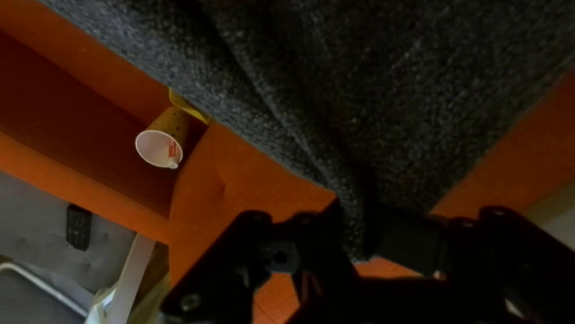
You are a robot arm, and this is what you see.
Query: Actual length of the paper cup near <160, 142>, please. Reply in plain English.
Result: End to end, the paper cup near <160, 142> spans about 0.119 m.
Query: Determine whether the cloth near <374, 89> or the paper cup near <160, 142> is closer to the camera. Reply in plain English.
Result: In this photo, of the cloth near <374, 89> and the paper cup near <160, 142>, the one closer to the camera is the cloth.
